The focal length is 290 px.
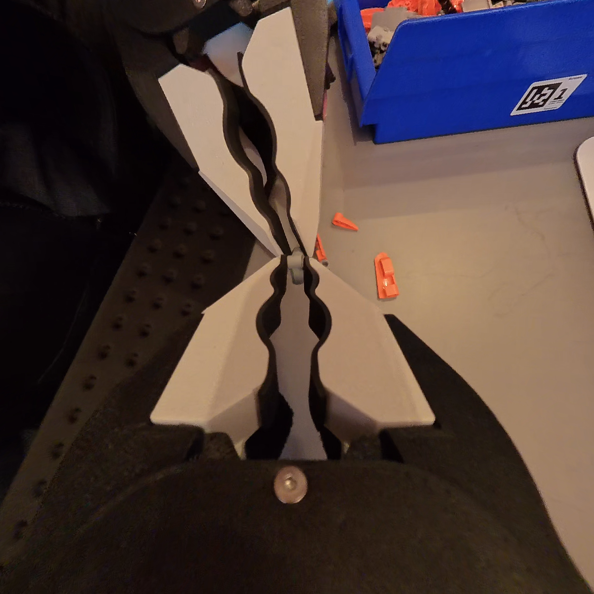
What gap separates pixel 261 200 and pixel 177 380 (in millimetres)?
102

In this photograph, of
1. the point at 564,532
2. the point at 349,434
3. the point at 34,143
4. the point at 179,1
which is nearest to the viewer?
the point at 349,434

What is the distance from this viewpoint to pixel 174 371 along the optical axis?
0.075m

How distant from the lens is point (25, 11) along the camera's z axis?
0.171 m

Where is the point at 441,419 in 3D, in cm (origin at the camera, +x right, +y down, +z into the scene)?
(3.2, 2.7, 6.6)

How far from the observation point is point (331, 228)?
0.246 metres

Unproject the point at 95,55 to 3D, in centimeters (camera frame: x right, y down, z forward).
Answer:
(-14.9, -17.9, 20.5)

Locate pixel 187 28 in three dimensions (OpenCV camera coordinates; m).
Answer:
(-0.046, -0.111, 0.115)

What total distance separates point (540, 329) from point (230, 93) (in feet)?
0.802

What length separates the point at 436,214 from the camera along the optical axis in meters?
0.241

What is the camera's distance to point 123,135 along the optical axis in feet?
0.820

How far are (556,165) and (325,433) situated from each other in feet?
0.963

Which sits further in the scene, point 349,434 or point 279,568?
point 349,434

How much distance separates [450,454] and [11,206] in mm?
261

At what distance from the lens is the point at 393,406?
68 millimetres

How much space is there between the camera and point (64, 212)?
22.8 centimetres

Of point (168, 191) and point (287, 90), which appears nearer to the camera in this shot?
point (287, 90)

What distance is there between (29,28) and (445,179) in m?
0.321

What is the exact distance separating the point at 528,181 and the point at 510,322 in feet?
0.426

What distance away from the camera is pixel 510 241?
227 mm

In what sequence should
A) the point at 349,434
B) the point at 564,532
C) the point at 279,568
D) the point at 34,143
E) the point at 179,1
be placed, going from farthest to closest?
the point at 34,143
the point at 564,532
the point at 179,1
the point at 349,434
the point at 279,568

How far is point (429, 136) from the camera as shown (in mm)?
265
